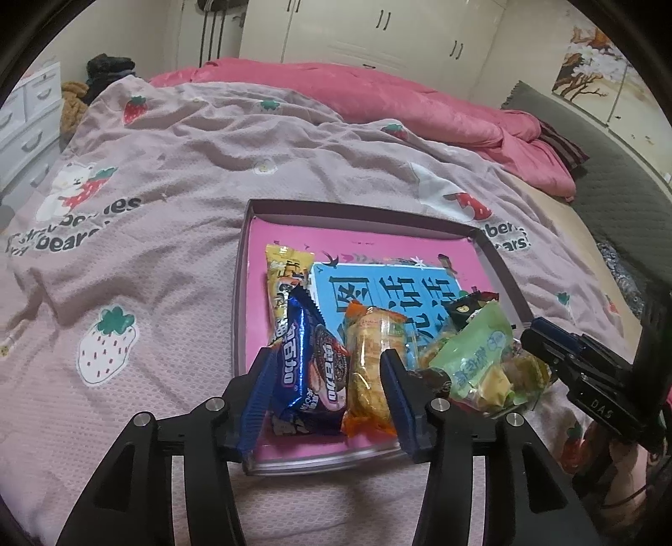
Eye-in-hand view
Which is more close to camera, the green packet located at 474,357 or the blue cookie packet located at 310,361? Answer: The blue cookie packet.
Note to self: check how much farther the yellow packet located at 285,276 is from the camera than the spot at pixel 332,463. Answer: 5.9 centimeters.
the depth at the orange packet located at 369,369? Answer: 16.2 centimeters.
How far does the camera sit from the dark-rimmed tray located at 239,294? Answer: 17.8 centimeters.
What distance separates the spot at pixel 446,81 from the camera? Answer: 184.0 centimeters.
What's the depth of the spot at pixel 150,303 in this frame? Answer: 17.8 centimeters.
